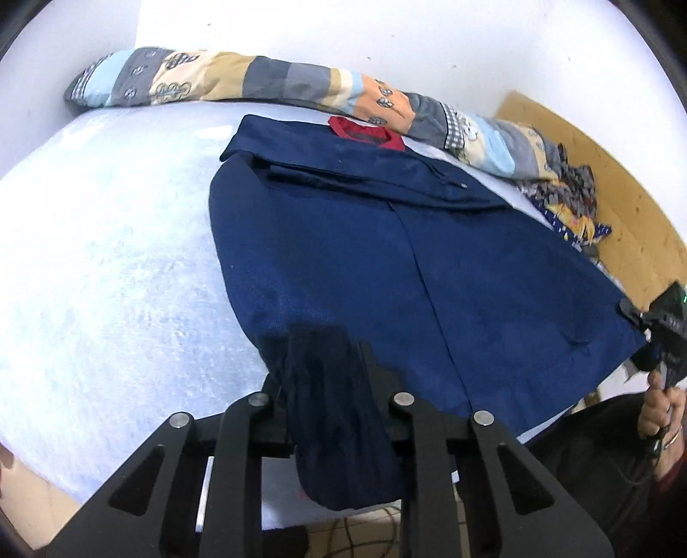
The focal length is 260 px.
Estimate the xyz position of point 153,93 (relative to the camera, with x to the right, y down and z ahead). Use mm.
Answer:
(-463, -495, 441)

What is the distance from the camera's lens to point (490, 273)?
29.7 cm

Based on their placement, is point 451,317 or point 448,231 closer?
point 451,317

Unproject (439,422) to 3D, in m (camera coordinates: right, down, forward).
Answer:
(0.032, 0.042, 0.066)

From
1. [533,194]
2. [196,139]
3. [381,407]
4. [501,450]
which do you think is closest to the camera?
[501,450]

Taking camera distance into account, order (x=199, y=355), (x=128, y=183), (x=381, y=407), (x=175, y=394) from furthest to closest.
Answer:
(x=128, y=183), (x=199, y=355), (x=175, y=394), (x=381, y=407)

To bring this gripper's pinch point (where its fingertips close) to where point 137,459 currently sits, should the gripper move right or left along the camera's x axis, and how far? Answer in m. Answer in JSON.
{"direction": "left", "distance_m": 0.051}

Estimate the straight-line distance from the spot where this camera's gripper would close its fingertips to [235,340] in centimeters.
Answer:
9.3

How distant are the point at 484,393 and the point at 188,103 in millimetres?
817

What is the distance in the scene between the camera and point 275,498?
11.8 cm

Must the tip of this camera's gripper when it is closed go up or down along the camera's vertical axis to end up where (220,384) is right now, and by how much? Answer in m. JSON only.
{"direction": "down", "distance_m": 0.037}

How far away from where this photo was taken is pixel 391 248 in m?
0.273

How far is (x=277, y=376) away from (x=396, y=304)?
15.4 centimetres

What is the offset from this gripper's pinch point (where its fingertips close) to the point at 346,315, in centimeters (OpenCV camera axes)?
(1.3, -0.9, 7.8)

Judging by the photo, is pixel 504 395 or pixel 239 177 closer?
pixel 504 395

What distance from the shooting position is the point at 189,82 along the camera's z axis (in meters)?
0.463

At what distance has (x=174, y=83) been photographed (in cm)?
44.7

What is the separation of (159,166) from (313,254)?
0.286m

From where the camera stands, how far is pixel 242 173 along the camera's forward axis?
28.5 centimetres

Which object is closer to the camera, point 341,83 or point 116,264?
point 116,264

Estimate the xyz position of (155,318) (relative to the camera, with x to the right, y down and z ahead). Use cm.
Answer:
(-14.1, 2.9, 17.9)

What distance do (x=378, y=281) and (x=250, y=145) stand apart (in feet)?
0.907

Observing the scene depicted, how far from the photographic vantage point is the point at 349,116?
63.1 centimetres

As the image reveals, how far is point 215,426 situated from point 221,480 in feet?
0.087

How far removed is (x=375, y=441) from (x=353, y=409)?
0.047 ft

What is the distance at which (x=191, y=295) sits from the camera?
0.201m

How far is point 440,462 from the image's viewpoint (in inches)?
2.02
